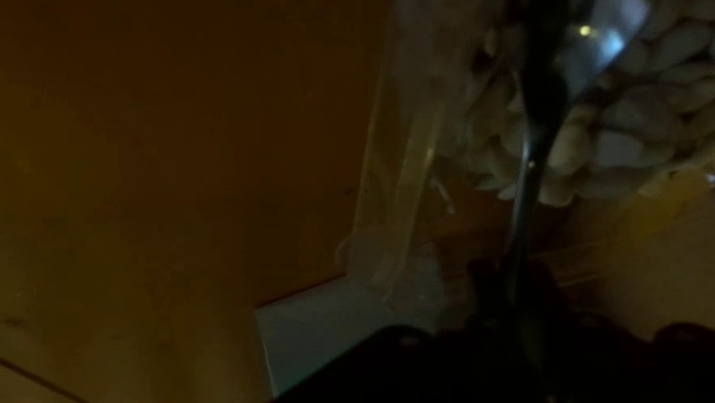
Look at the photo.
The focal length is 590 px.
Depth-wise, which is further back, the silver spoon at 543,118 or the spot at 696,302?
Answer: spot at 696,302
between the spot at 698,104 and the spot at 586,54 which is further from camera
Answer: spot at 698,104
Tell me which of the spot at 69,137 and the spot at 329,288 is more distant from the lens.
Answer: spot at 329,288
Where along the depth axis is the spot at 25,219, counting from the camera, in centimetres? Leave out the unit.
Answer: 20.8
Does the spot at 629,145 sit beyond the 7.4 centimeters mark from the camera? Reply YES or NO.
Answer: YES
